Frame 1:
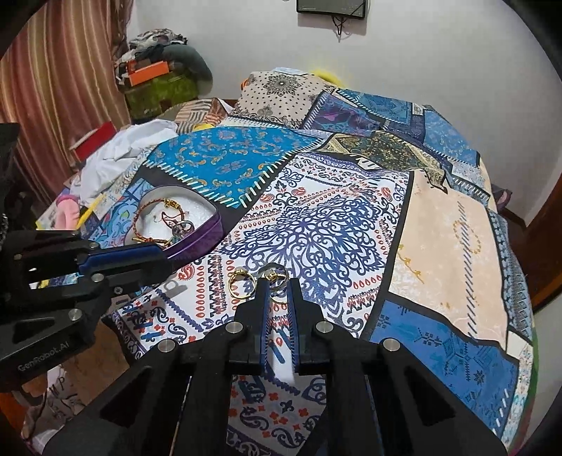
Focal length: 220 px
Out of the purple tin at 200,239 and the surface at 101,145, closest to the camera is the purple tin at 200,239.
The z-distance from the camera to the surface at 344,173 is 26.5 cm.
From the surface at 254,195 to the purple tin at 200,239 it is 9.1 cm.
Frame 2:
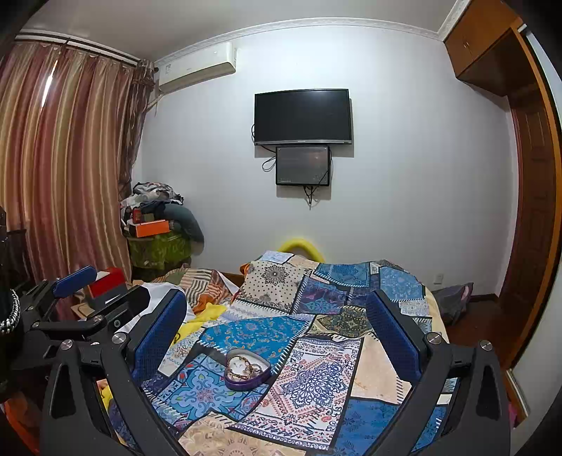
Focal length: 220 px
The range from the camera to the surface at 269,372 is 38.7 cm.
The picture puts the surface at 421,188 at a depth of 133.5 cm.
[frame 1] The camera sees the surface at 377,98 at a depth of 60.2 cm.
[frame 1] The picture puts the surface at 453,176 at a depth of 36.2 cm.
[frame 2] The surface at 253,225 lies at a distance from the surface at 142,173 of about 140.4 cm.
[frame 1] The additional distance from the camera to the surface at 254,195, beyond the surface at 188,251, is 7.0 cm.
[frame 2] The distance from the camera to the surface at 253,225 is 177.2 cm.
